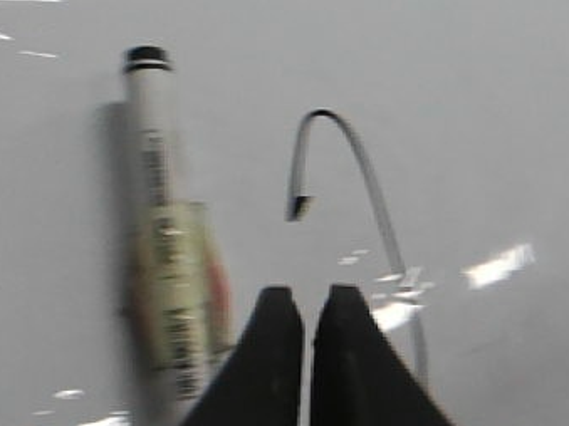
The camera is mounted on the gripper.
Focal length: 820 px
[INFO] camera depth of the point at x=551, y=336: 339 mm
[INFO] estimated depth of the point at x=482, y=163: 347 mm
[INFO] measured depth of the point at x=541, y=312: 340 mm
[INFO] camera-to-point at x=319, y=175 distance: 306 mm
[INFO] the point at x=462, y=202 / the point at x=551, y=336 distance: 64 mm
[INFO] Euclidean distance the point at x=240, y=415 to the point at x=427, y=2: 303 mm
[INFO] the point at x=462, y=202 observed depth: 336 mm
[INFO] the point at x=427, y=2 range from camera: 357 mm
